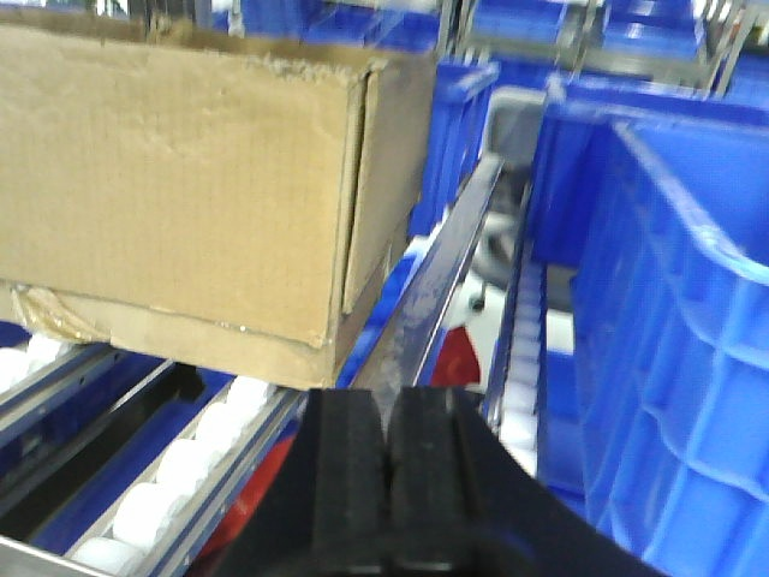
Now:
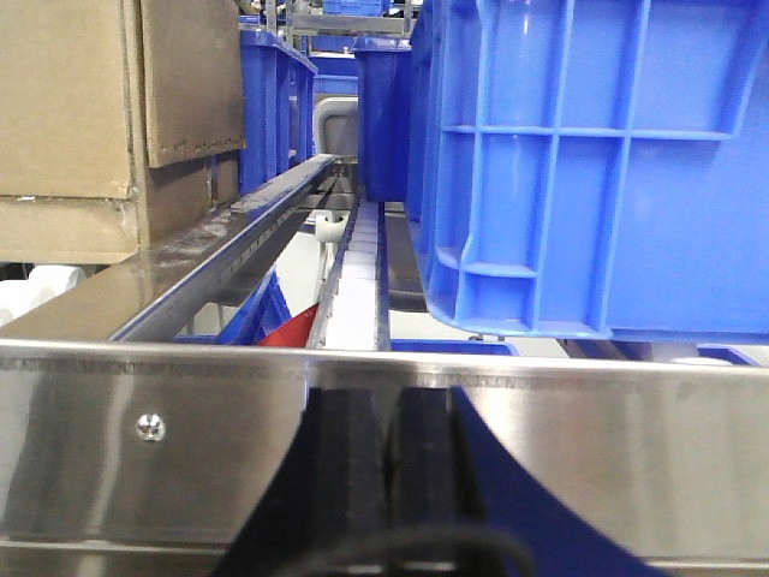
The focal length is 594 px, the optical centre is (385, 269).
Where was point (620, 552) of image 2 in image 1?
on the gripper
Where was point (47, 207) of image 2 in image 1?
[252, 336]
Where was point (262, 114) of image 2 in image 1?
[440, 163]
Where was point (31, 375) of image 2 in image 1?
out of view
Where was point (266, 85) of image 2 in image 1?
[449, 133]
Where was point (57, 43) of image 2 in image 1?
[281, 213]
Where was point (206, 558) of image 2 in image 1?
out of view
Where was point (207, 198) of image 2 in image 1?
[381, 284]
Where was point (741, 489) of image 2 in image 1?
out of view
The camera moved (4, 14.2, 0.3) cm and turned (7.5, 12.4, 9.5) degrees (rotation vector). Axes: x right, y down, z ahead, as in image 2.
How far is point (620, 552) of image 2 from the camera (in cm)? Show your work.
Match in image 1: it moves with the camera, so can't triangulate
Depth by eye ≈ 6.8 cm
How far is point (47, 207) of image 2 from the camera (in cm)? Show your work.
Match in image 1: (252, 336)
Lens distortion: small
Without the rotation = (252, 336) rotated by (-7.5, -12.4, -9.5) degrees = (124, 460)
Shift in y = 460 - 207 = 253 px
Pixels from centre = 460 - 269 = 191 px
Depth = (focal length · move down - pixels from centre · move ahead) / shift = (594 · 14.2 - 191 · 0.3) / 253 = (8434.8 - 57.3) / 253 = 8377.5 / 253 = 33.1 cm
